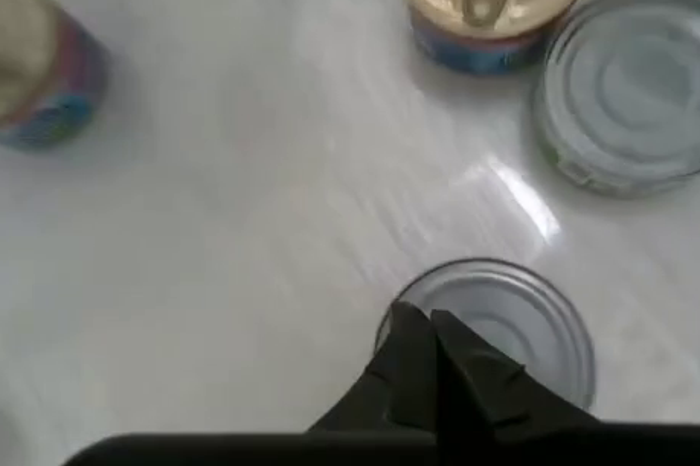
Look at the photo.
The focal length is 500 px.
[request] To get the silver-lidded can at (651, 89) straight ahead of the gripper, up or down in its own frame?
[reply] up
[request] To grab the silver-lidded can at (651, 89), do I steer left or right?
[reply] right
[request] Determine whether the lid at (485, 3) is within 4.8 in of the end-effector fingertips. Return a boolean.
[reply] false
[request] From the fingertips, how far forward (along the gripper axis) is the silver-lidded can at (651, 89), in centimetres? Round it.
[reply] 11
